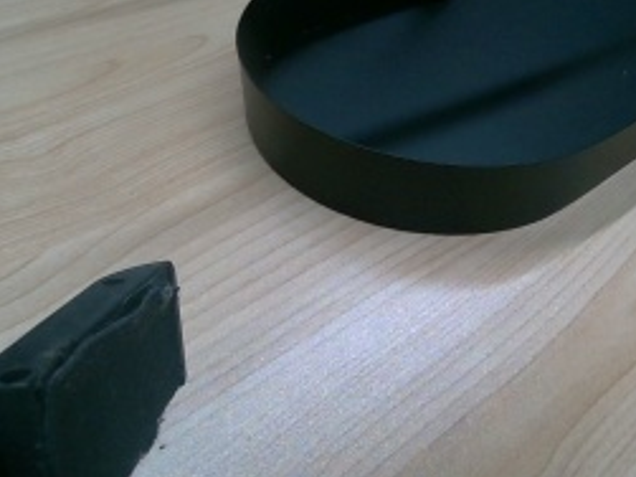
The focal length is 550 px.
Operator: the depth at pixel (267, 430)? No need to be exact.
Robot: 5 in
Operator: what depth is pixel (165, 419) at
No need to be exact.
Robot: 6 in
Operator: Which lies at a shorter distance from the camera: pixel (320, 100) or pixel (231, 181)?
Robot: pixel (231, 181)
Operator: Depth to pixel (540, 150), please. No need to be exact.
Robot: 8 in
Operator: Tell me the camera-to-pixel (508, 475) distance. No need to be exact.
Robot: 5 in
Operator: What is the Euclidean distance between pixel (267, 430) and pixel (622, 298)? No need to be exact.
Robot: 5 in
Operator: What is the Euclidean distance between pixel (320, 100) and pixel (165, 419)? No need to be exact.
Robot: 6 in
